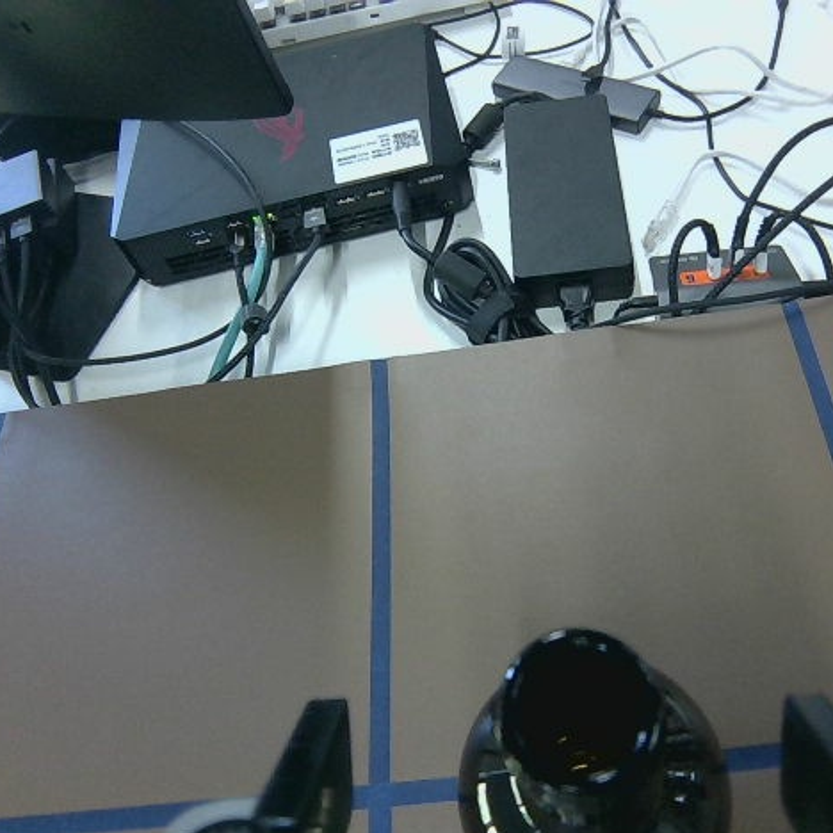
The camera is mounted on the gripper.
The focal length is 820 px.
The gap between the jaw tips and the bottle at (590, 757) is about 26 mm.
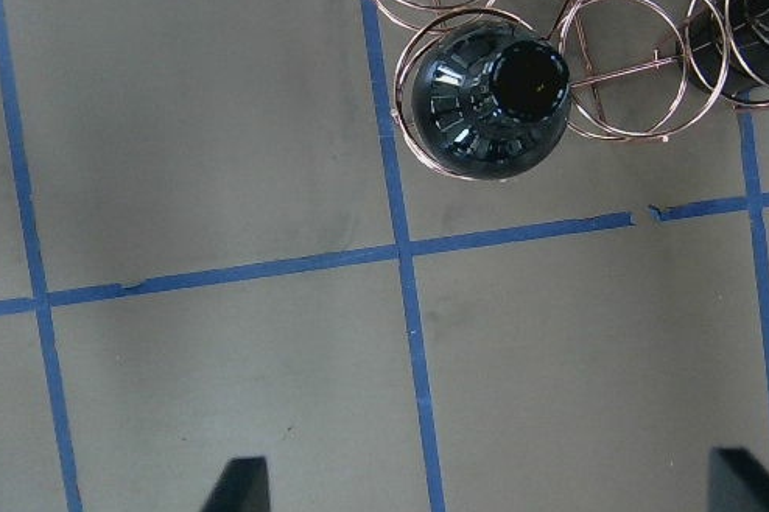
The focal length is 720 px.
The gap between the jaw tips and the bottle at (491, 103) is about 116 mm.
